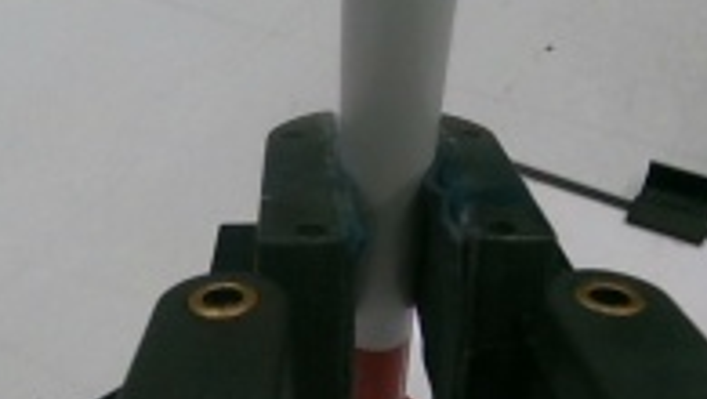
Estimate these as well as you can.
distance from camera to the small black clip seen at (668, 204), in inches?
About 6.9 inches.
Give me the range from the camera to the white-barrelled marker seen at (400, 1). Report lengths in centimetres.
About 8.2 centimetres.
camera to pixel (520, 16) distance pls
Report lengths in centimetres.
About 23.8 centimetres.
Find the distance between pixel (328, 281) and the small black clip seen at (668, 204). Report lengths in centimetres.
About 11.9 centimetres.
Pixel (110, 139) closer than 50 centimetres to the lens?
Yes.
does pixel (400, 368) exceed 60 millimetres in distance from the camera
Yes.
